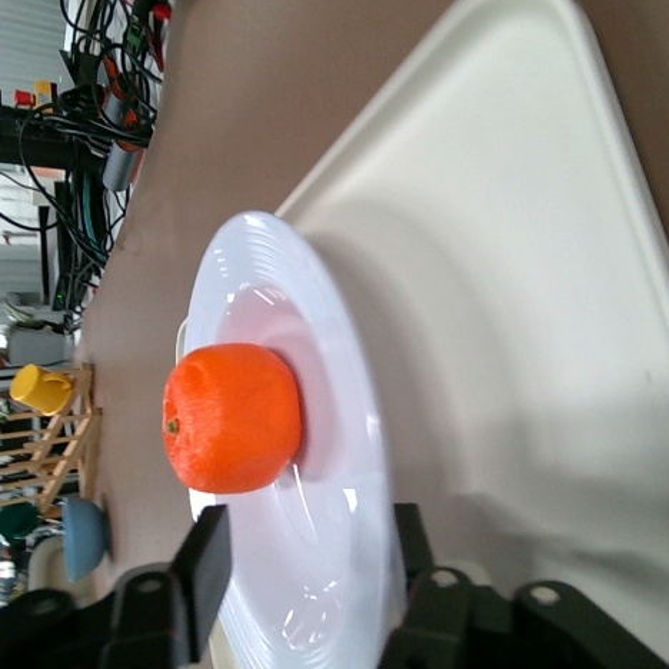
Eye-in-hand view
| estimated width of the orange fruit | 6.6 cm |
